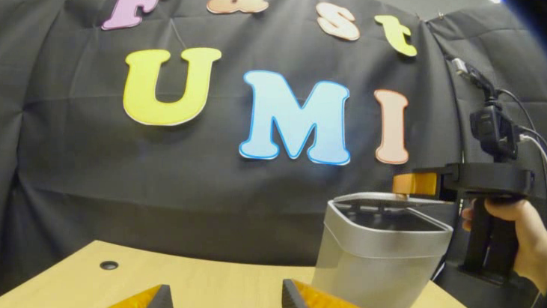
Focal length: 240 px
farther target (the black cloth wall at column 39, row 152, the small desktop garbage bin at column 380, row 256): black cloth wall
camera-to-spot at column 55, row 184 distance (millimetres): 619
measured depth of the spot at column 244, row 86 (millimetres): 758
